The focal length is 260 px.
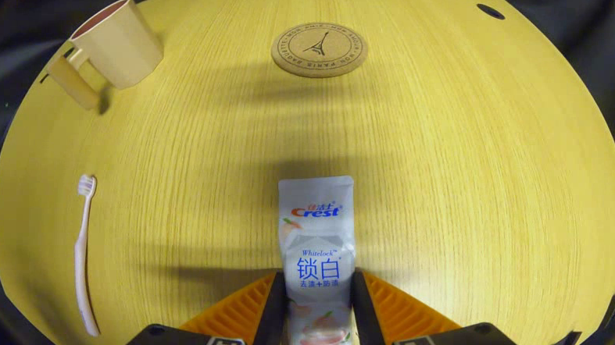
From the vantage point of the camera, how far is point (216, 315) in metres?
0.09

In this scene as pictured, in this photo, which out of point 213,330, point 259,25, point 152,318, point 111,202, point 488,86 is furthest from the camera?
point 259,25

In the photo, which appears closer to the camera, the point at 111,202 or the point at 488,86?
the point at 111,202

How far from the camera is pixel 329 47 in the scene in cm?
21.2

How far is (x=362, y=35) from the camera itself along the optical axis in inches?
8.69

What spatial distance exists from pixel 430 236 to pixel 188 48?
0.31 meters

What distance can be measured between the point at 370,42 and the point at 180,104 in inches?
7.57

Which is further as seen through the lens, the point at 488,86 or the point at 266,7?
the point at 266,7

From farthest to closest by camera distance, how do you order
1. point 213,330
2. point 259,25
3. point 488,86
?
point 259,25 → point 488,86 → point 213,330

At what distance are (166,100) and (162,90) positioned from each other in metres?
0.02

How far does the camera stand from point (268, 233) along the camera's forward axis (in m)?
0.15

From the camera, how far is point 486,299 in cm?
12.4

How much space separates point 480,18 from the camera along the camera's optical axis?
0.801ft

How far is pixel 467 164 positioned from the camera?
163 mm

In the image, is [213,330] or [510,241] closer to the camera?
[213,330]

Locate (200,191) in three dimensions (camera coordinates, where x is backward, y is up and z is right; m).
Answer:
(-0.164, -0.015, -0.075)

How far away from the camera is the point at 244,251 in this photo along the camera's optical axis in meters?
0.15

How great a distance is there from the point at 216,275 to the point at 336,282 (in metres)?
0.08

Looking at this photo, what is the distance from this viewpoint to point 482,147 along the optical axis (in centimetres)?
16.7

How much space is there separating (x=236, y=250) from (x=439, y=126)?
0.589 feet

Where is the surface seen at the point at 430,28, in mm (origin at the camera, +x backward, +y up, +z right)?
(-227, 196, 144)

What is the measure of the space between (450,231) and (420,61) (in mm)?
178

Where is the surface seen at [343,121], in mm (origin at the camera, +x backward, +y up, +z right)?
(-180, 43, 26)
